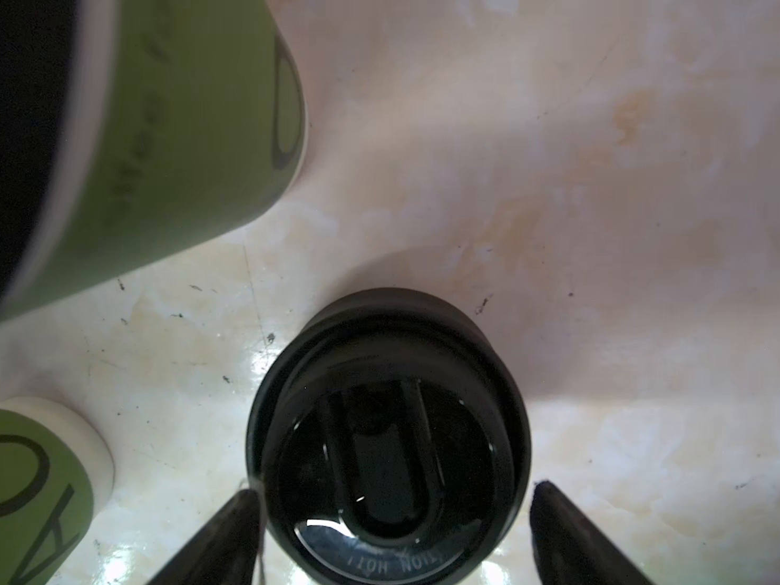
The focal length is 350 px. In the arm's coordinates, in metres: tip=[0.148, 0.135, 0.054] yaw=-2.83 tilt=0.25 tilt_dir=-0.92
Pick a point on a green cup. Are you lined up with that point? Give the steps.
Green cup: pixel (7, 468)
Where the gripper would land: (392, 490)
Gap right in the image ~ -0.132 m
Gap up in the image ~ -0.008 m, after correcting for the viewing angle (in raw pixels, the point is above the landing spot)
Image right, in the arm's axes = (cos(yaw), sin(yaw)) = (cos(-2.83), sin(-2.83)) = (-0.952, -0.307)
Image up, in the arm's axes = (-sin(yaw), cos(yaw)) = (0.307, -0.952)
Move = gap right * image right + gap up * image up = -0.132 * (-0.952, -0.307) + (-0.008) * (0.307, -0.952) = (0.123, 0.048) m
New position = tip + move = (0.148, 0.135) + (0.123, 0.048) = (0.271, 0.183) m
Length of the move = sqrt(0.123**2 + 0.048**2) = 0.132 m
Lined up (within 0.02 m)? 0.132 >= 0.02, so no
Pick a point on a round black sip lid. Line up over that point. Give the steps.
Round black sip lid: pixel (390, 427)
Where the gripper would land: (392, 490)
Gap right in the image ~ -0.001 m
Gap up in the image ~ 0.017 m
Image right, in the arm's axes = (cos(yaw), sin(yaw)) = (cos(-2.83), sin(-2.83)) = (-0.952, -0.307)
Image up, in the arm's axes = (-sin(yaw), cos(yaw)) = (0.307, -0.952)
Move = gap right * image right + gap up * image up = -0.001 * (-0.952, -0.307) + 0.017 * (0.307, -0.952) = (0.006, -0.016) m
New position = tip + move = (0.148, 0.135) + (0.006, -0.016) = (0.154, 0.119) m
Length of the move = sqrt(0.006**2 + (-0.016)**2) = 0.017 m
Lined up before the move (within 0.02 m)? 0.017 < 0.02, so yes
